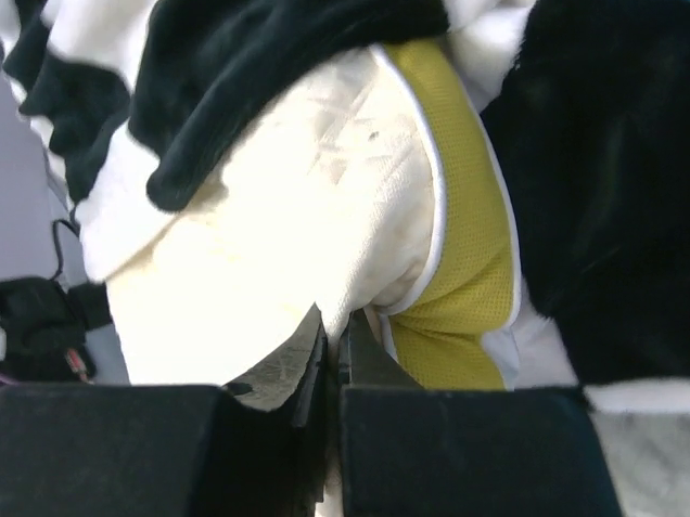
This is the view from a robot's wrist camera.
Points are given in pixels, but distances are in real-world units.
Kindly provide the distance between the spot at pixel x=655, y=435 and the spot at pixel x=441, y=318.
0.124 m

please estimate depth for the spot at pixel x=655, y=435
0.172 m

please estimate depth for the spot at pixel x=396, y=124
0.127 m

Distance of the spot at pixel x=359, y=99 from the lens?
0.138 m

